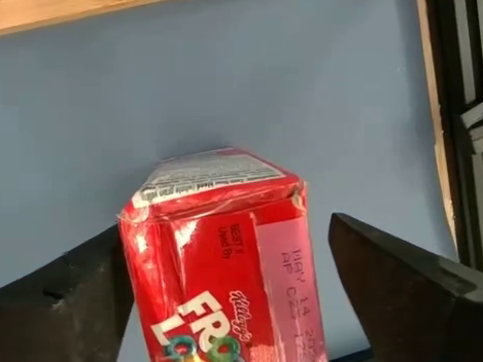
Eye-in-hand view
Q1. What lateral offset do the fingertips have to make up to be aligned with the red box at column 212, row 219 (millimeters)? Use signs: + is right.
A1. -10

